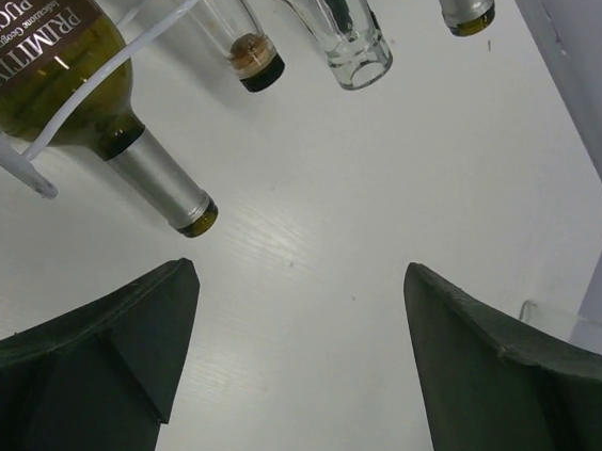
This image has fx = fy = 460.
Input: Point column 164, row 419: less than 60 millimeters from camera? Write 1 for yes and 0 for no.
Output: 0
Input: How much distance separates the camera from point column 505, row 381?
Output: Estimated at 70 millimeters.
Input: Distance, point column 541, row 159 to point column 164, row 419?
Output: Estimated: 661 millimeters.
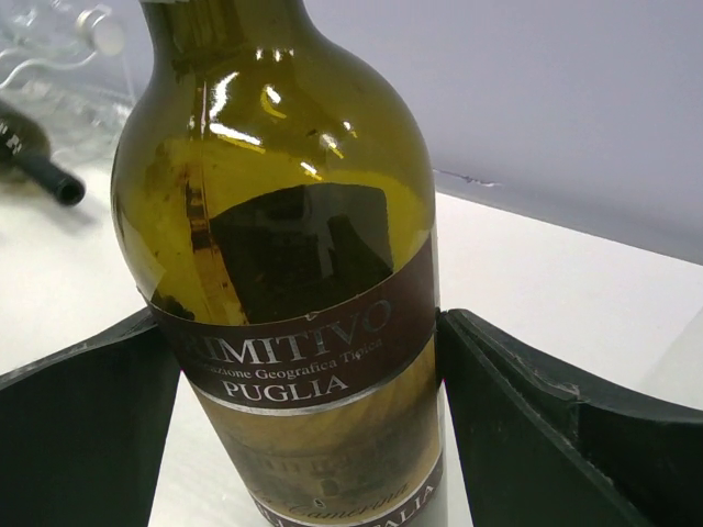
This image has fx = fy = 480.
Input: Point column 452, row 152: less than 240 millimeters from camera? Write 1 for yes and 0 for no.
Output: 0
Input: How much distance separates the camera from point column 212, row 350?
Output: Estimated at 95 millimeters.
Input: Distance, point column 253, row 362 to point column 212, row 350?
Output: Estimated: 9 millimeters.
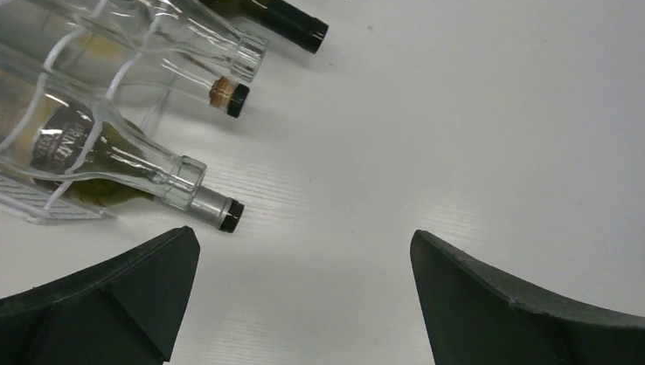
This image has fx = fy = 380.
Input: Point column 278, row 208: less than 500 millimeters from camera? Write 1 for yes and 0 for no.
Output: 1
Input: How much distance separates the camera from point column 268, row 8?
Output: Estimated at 338 millimeters.
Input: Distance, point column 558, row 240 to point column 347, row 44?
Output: Estimated: 341 millimeters.
